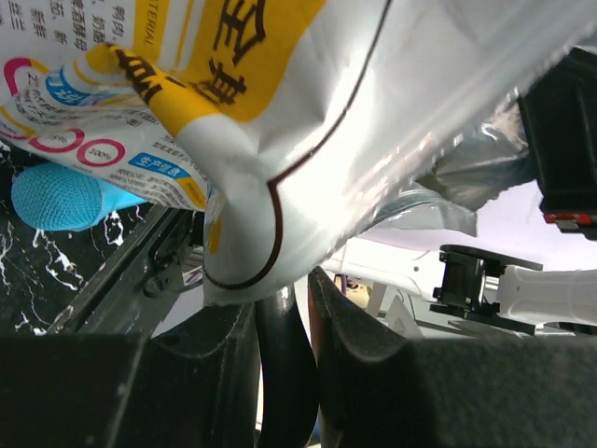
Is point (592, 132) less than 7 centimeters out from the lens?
No
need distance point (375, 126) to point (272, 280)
Around 4.0 centimeters
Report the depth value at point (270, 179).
Around 7.4 centimeters
